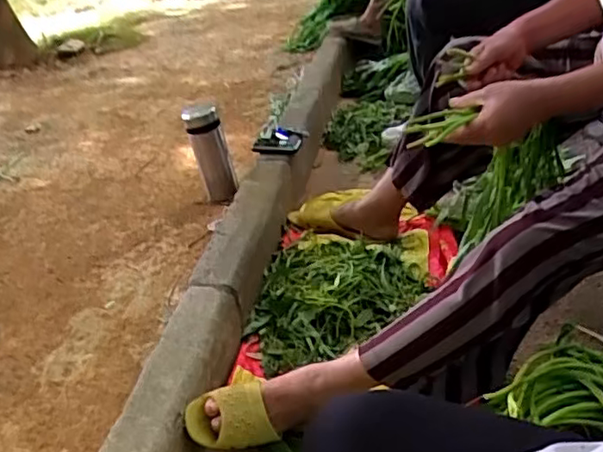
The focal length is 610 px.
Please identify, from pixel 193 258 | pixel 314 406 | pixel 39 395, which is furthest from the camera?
pixel 193 258

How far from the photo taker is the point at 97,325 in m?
1.154

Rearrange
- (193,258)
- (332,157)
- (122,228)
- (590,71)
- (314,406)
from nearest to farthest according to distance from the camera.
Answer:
(590,71) → (314,406) → (193,258) → (122,228) → (332,157)

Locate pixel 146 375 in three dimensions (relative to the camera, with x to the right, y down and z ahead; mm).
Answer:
(-236, 228, 924)

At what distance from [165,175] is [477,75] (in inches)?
39.34

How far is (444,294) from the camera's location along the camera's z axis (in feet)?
2.817

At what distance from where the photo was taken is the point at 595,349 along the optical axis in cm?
101.8

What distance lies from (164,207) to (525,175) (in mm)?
876

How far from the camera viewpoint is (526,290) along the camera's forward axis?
2.676 ft

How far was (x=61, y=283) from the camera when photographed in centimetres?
130.1

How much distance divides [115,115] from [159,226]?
91.4cm

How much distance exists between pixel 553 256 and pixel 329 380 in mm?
368

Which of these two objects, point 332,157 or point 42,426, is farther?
point 332,157

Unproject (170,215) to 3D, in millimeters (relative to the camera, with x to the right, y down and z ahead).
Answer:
(-317, -25, 1475)

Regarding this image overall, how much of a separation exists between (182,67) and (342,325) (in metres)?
1.877

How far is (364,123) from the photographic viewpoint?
1857 millimetres

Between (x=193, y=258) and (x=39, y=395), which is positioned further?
(x=193, y=258)

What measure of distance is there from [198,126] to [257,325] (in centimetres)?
54.3

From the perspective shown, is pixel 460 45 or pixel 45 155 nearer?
pixel 460 45

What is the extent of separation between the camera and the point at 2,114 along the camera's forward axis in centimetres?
248.4

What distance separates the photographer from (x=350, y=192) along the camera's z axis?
147.8cm

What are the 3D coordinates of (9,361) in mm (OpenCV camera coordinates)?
(-529, 245, 1103)

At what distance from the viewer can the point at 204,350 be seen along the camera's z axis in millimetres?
967
